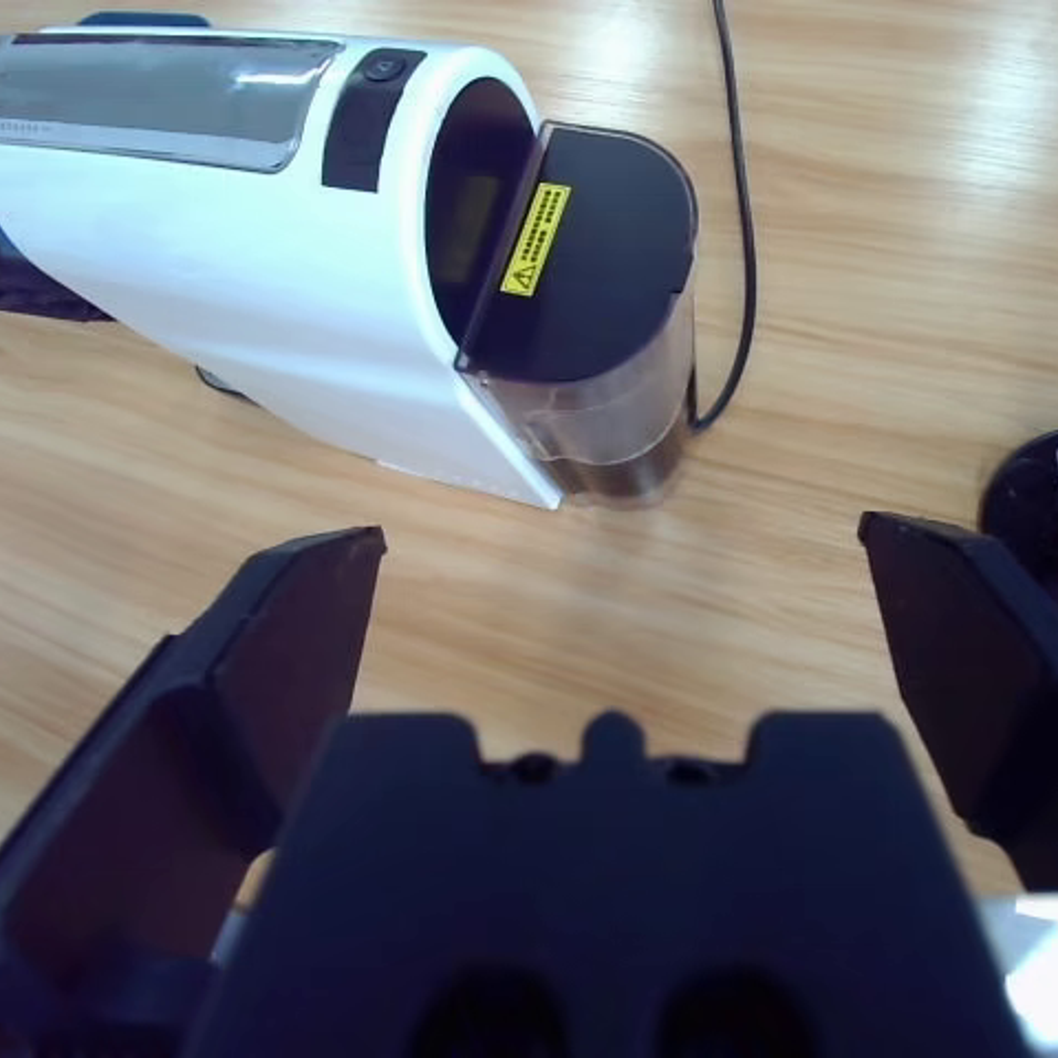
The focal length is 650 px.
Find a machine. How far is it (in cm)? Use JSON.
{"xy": [219, 201], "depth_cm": 20.5}
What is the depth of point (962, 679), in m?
0.091
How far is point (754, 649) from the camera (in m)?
0.355
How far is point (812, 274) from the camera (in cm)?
39.7
